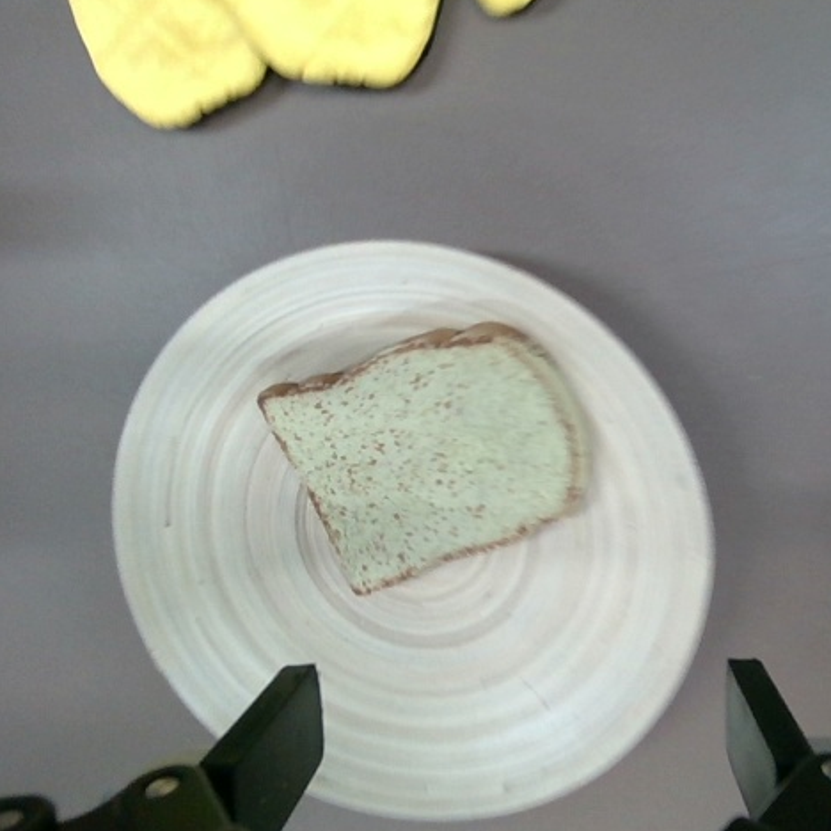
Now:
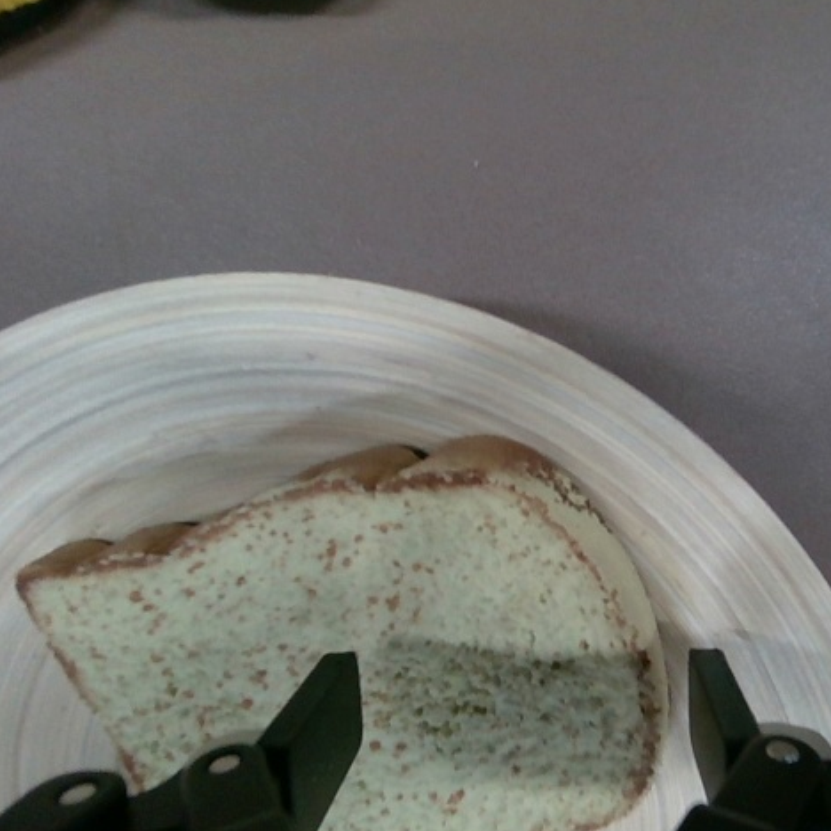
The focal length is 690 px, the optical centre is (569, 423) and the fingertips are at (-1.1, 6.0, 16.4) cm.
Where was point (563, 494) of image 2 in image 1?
[529, 349]
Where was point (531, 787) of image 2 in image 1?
[517, 500]
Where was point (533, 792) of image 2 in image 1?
[518, 503]
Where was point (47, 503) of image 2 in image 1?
[264, 362]
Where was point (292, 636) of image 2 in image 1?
[396, 424]
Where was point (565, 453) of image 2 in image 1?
[532, 329]
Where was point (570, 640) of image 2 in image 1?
[535, 420]
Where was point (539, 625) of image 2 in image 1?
[520, 413]
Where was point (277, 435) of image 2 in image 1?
[385, 324]
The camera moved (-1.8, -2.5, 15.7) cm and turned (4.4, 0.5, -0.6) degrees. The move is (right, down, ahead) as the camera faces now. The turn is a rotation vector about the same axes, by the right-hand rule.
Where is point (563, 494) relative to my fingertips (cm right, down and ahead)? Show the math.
In image 1: (529, 349)
Lens distortion: small
With the camera's turn undone = (529, 349) rotated by (-4.4, -0.5, 0.6) degrees = (524, 402)
Shift in y = 402 − 494 = -92 px
Pixels from centre = 402 − 423 = -21 px
Depth = (focal length × move down − pixels from centre × move ahead) ÷ shift = (690 × (-2.5) − (-21) × 15.7) ÷ (-92) = (-1725 − (-329.7)) ÷ (-92) = -1395.3 ÷ (-92) = 15.2 cm
Right of the camera = (x − centre x) × depth ÷ focal length = (563 − 569) × 15.2 ÷ 690 = -0.1 cm
Down from the camera = (y − centre y) × depth ÷ focal length = (494 − 423) × 15.2 ÷ 690 = 1.6 cm
Offset = (right, down, depth) − fingertips = (-0.1, 1.6, 15.2) − (-1.1, 6.0, 16.4) = (1.0, -4.4, -1.2) cm
Between the fingers? no
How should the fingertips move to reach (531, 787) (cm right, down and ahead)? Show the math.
In image 1: (517, 500)
Lens distortion: small
With the camera's turn undone = (517, 500) rotated by (-4.4, -0.5, 0.6) degrees = (509, 554)
Shift in y = 554 − 787 = -233 px
Pixels from centre = 554 − 423 = 131 px
Depth = (focal length × move down − pixels from centre × move ahead) ÷ shift = (690 × (-2.5) − 131 × 15.7) ÷ (-233) = (-1725 − 2056.7) ÷ (-233) = -3781.7 ÷ (-233) = 16.2 cm
Right of the camera = (x − centre x) × depth ÷ focal length = (531 − 569) × 16.2 ÷ 690 = -0.9 cm
Down from the camera = (y − centre y) × depth ÷ focal length = (787 − 423) × 16.2 ÷ 690 = 8.5 cm
Offset = (right, down, depth) − fingertips = (-0.9, 8.5, 16.2) − (-1.1, 6.0, 16.4) = (0.2, 2.5, -0.2) cm
Between the fingers? no
